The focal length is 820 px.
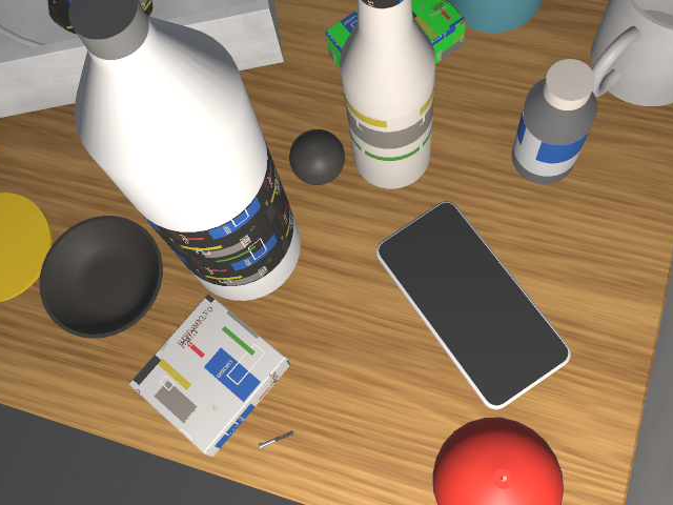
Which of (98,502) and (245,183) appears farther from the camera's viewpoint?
(98,502)

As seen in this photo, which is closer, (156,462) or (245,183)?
(245,183)

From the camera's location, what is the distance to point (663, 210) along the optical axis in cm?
61.6

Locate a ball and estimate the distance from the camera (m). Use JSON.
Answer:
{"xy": [317, 157], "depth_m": 0.609}

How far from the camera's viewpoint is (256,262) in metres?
0.552

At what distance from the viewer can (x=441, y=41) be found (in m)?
0.643

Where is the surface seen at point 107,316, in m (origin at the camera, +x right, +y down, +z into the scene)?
(-0.175, 0.049, 0.622)

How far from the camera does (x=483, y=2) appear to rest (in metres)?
0.640

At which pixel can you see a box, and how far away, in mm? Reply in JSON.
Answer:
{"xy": [209, 375], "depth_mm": 576}

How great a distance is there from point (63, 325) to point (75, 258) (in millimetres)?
60

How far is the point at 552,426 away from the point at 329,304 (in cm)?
17.9

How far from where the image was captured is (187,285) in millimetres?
629

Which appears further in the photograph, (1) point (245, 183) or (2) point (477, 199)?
(2) point (477, 199)

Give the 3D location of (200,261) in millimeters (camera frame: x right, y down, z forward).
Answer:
(-88, 6, 531)

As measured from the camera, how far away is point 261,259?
0.554 m

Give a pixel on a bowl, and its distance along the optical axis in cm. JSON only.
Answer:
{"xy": [101, 277], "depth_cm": 63.3}

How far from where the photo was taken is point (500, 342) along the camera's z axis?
0.587 meters

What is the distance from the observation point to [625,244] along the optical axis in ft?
2.002

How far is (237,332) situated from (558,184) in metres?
0.266
